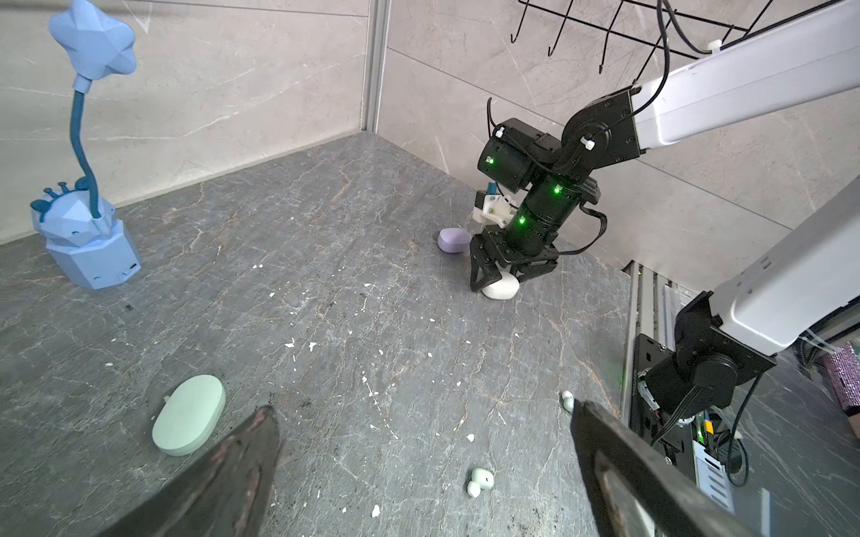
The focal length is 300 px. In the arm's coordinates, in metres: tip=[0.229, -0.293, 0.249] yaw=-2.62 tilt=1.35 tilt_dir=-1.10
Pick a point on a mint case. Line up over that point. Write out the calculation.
Mint case: at (188, 420)
Where the gripper would land: below the picture
Offset right in the picture ≈ -0.169 m
Offset up in the picture ≈ 0.076 m
Picture right, in the arm's axes = (cos(yaw), sin(yaw)) = (cos(-2.62), sin(-2.62)) = (-0.867, -0.498)
Picture up, in the arm's axes = (-sin(yaw), cos(yaw)) = (0.498, -0.867)
Move = offset right × picture right + offset up × picture up = -0.169 × (-0.867, -0.498) + 0.076 × (0.498, -0.867) = (0.184, 0.018) m
Target = tip + move = (0.229, -0.293) + (0.184, 0.018) = (0.413, -0.275) m
Length of the move = √(0.184² + 0.018²) = 0.185 m
Lined up to begin with (within 0.02 m)? 0.185 ≥ 0.02, so no
